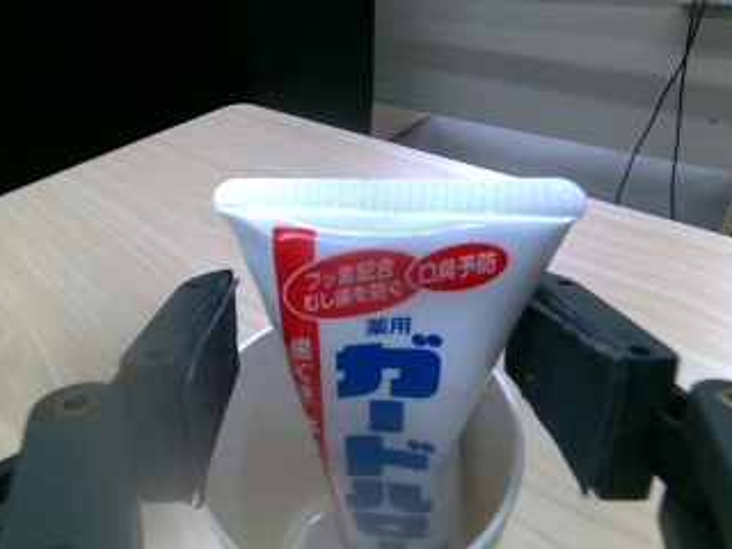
1. Depth of pixel (705, 124) from the viewer?
119.4 centimetres
2. Would pixel (518, 227) be more than 10 centimetres from the camera in this shot? Reply YES or NO.
NO
3. Seen from the camera, which is farther off, pixel (412, 385) or pixel (616, 69)?
pixel (616, 69)
4. Please tell me the depth of pixel (193, 341) as seen from the camera.
7.4 centimetres
5. Am I right that pixel (440, 108) is closer to the camera than pixel (630, 177), or not? Reply YES or NO.
NO
6. Say how far pixel (616, 69) is from pixel (705, 124).
23.5 centimetres
7. For the log: distance between pixel (518, 227) and pixel (630, 177)?
148.2 centimetres
